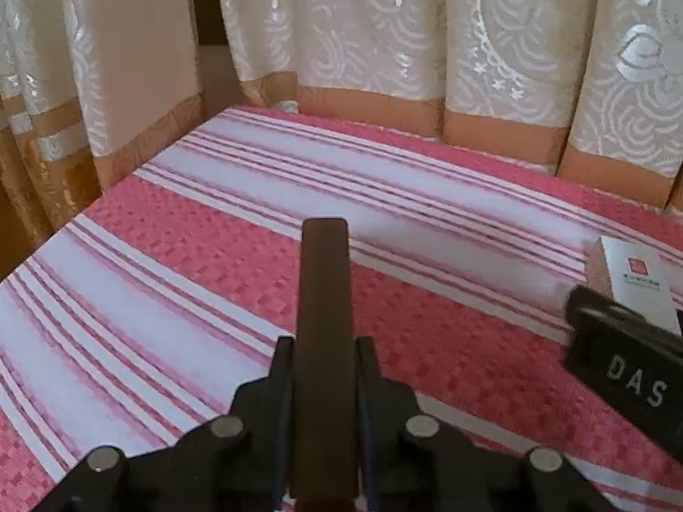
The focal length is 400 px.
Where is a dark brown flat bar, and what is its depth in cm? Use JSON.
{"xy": [325, 298], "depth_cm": 11.6}
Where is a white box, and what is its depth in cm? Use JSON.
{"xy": [639, 279], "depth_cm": 15.4}
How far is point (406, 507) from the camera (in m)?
0.07
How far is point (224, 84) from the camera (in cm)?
36.3
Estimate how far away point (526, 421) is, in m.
0.14
